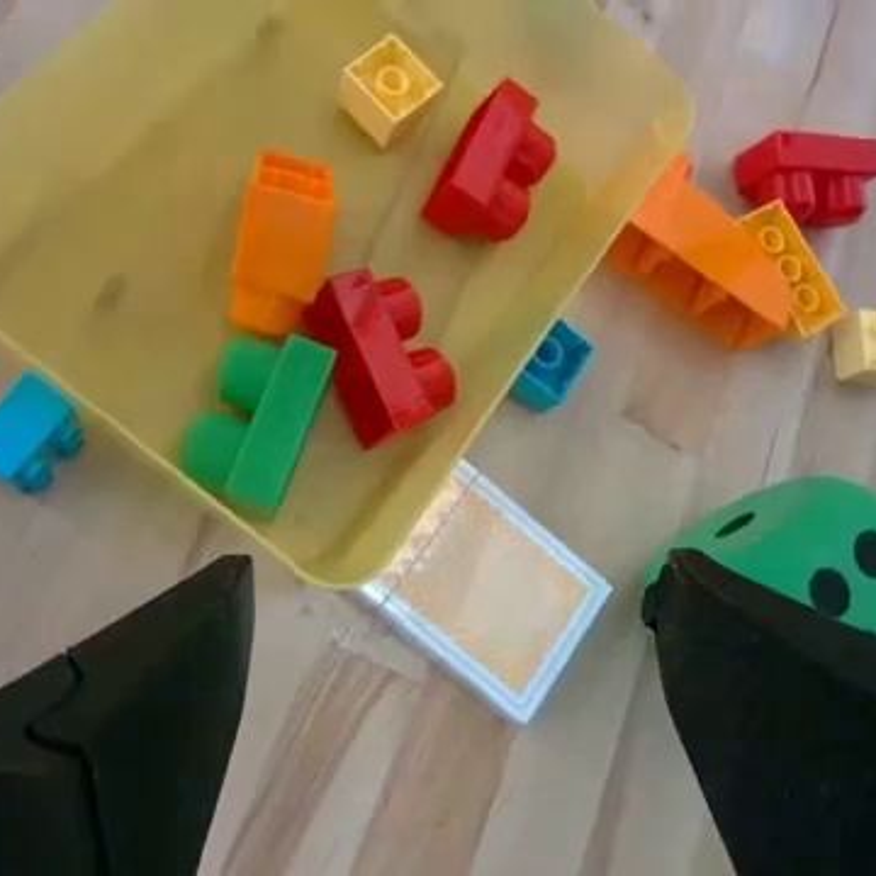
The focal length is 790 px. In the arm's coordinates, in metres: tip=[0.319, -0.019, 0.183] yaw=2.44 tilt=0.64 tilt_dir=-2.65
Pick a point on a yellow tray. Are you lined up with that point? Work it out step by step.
Yellow tray: at (81, 244)
Going straight down, the gripper lands at: (267, 616)
Offset right in the picture ≈ -0.078 m
Offset up in the picture ≈ 0.141 m
Picture right, in the arm's axes = (cos(yaw), sin(yaw)) = (cos(2.44), sin(2.44)) = (-0.764, 0.645)
Picture up, in the arm's axes = (-sin(yaw), cos(yaw)) = (-0.645, -0.764)
Move = offset right * picture right + offset up * picture up = -0.078 * (-0.764, 0.645) + 0.141 * (-0.645, -0.764) = (-0.031, -0.158) m
Target = tip + move = (0.319, -0.019) + (-0.031, -0.158) = (0.288, -0.177) m
Length of the move = sqrt((-0.031)^2 + (-0.158)^2) = 0.161 m
Lined up (within 0.02 m)? 0.161 >= 0.02, so no
